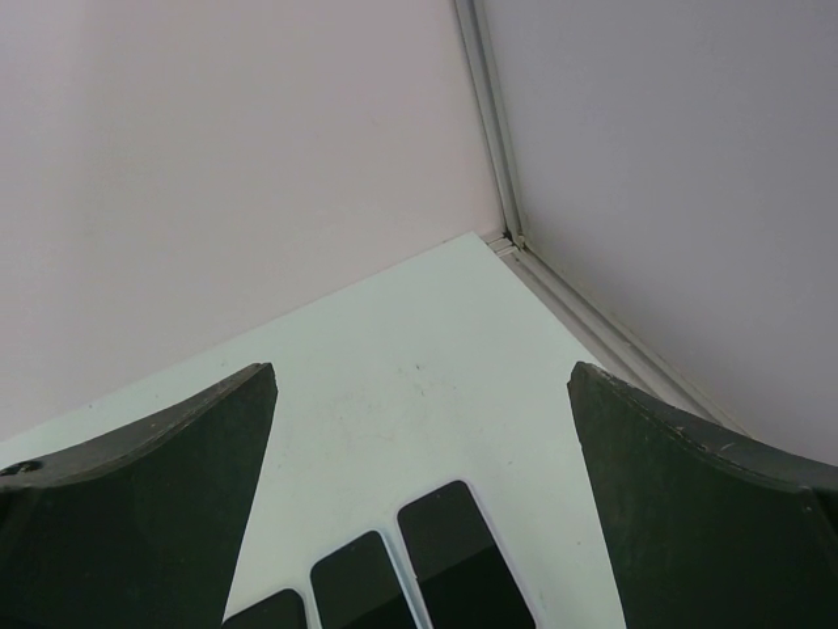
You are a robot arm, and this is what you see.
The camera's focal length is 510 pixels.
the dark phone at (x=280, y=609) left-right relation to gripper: Left.
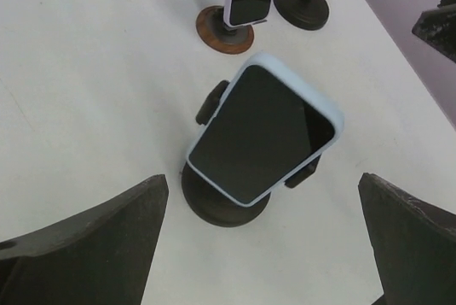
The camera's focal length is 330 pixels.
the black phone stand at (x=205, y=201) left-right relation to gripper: Left.
